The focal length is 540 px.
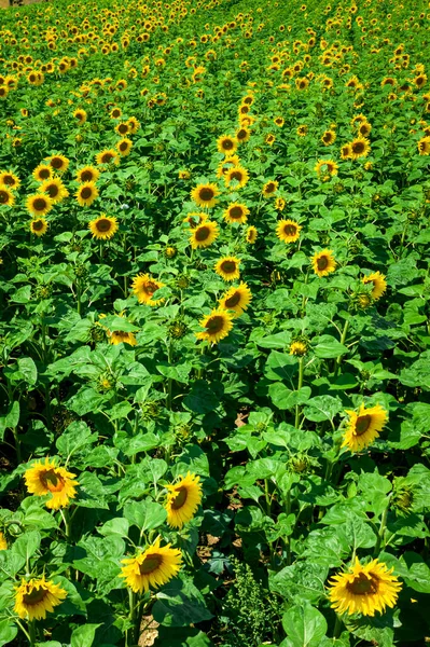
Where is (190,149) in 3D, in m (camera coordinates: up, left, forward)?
(2.08, 0.30, 6.45)

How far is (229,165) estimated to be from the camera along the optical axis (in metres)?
5.13

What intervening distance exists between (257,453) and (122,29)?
15.2m

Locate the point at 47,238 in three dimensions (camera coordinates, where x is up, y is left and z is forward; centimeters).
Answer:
(81, 160, 516)

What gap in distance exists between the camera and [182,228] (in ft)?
14.3

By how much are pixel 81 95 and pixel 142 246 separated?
4740 millimetres

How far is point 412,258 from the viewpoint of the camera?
4.32m

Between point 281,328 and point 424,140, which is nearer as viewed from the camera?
point 281,328

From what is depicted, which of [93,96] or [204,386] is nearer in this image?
[204,386]

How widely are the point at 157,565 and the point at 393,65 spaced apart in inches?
414

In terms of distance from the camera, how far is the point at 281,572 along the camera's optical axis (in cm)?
212

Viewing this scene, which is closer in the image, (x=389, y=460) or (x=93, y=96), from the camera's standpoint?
(x=389, y=460)

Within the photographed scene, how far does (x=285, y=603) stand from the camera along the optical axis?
2.27 m

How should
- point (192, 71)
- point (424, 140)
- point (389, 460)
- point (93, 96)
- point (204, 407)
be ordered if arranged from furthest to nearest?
1. point (192, 71)
2. point (93, 96)
3. point (424, 140)
4. point (389, 460)
5. point (204, 407)

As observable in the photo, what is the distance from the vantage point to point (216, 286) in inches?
129

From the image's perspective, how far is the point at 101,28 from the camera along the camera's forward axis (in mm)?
14992

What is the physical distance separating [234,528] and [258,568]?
9.2 inches

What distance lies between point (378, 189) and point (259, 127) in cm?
227

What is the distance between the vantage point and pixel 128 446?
2.42m

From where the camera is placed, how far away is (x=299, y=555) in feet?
7.21

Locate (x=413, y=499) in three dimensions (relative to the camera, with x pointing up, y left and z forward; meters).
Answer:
(-0.68, -0.76, 2.07)

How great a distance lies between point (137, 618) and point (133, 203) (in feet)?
13.9

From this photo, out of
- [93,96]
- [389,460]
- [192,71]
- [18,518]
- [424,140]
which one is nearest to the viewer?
[18,518]
